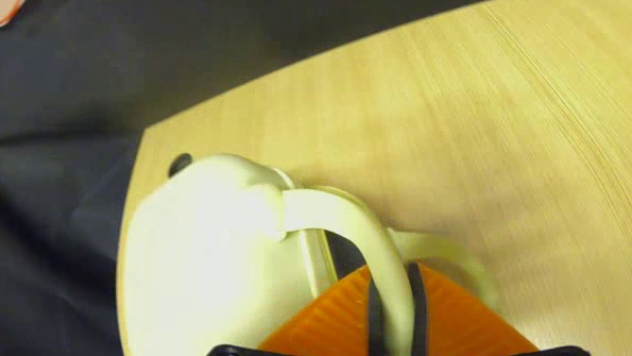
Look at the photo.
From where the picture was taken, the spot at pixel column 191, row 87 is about 50.4cm away.
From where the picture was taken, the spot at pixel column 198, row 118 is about 53.3cm away.
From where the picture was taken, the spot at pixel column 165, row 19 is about 36.3cm away.
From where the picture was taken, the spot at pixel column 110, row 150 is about 63.3cm away.
